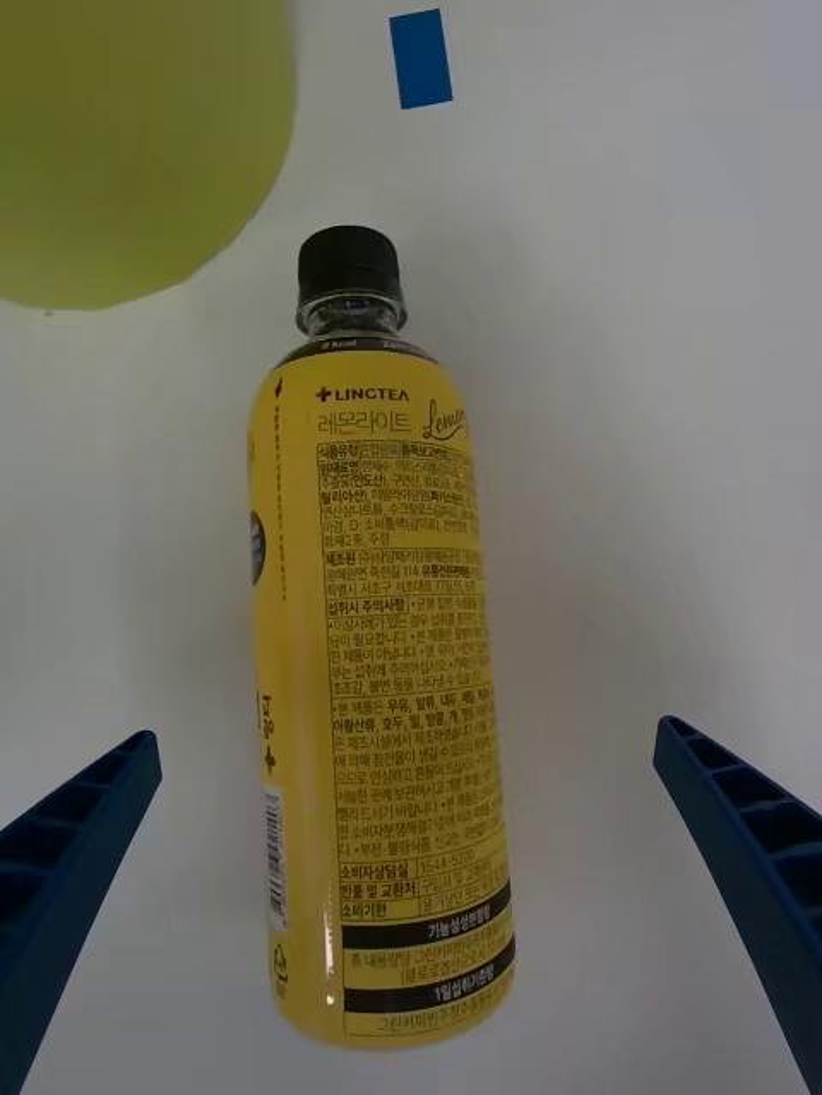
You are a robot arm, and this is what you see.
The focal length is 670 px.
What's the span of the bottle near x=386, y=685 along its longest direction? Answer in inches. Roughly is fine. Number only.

8

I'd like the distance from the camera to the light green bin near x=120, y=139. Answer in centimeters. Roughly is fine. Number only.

17

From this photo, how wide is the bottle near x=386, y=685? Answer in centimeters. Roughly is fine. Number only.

6

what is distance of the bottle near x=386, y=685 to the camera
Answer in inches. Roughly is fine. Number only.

6

